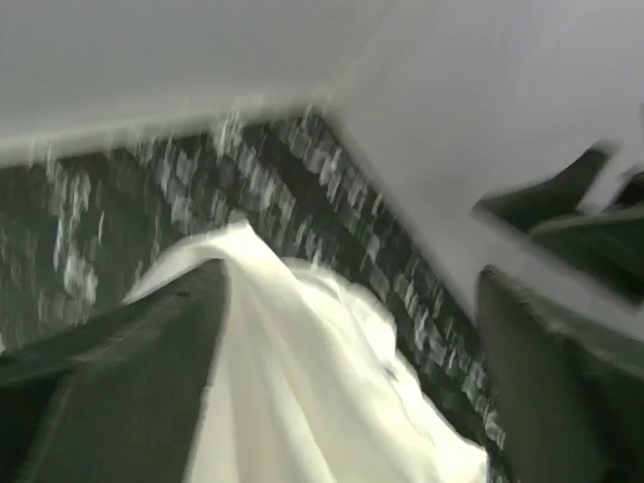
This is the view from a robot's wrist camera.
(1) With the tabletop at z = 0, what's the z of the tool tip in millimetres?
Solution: approx. 461mm
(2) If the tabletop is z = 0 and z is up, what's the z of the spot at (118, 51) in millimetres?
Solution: approx. 139mm
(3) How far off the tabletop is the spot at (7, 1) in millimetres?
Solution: approx. 203mm
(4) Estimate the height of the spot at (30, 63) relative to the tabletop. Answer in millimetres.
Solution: approx. 127mm
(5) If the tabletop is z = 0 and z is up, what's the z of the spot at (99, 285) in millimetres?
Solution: approx. 0mm
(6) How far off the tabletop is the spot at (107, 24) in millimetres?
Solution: approx. 178mm
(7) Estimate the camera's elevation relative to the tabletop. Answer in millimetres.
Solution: approx. 568mm
